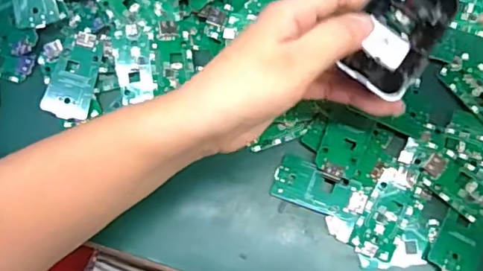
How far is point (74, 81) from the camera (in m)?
0.366
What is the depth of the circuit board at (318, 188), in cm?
35.5
